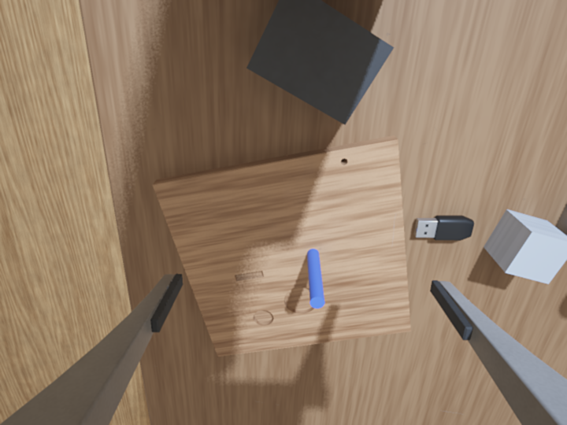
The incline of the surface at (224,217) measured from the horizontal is 0°.
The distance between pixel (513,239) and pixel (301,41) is 0.17 metres.
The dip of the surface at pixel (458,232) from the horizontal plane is 0°.
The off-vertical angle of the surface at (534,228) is 0°.
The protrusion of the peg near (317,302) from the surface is 0.05 metres.
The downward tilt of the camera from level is 63°.
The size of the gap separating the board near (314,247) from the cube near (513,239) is 0.05 metres.
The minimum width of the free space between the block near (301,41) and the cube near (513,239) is 0.12 metres.
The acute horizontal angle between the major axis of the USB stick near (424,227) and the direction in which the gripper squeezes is 1°.
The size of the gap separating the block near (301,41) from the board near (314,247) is 0.02 metres.
